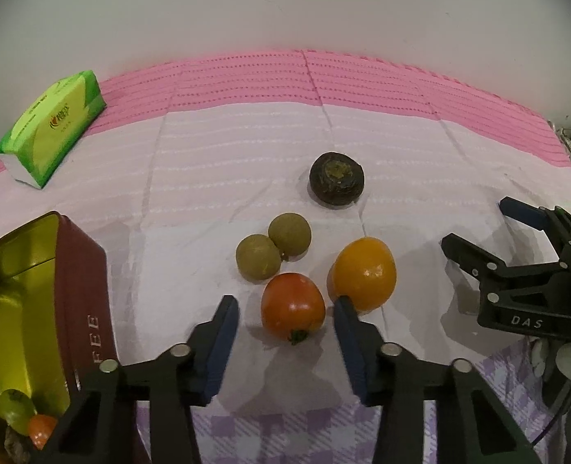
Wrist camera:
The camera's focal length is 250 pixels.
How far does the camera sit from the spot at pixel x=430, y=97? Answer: approximately 25.9 cm
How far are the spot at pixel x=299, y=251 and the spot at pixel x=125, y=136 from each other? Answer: approximately 20.5 cm
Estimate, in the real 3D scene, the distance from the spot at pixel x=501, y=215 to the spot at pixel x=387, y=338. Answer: approximately 17.3 cm
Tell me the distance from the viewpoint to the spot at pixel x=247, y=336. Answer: approximately 12.6 cm
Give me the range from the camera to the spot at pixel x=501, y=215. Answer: approximately 17.5 cm
